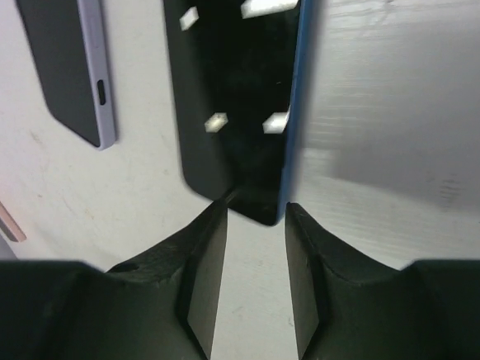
1. Tell me how much farther the gripper must advance to line up with the phone at 241,26. [centimetres] Round it.
5 cm
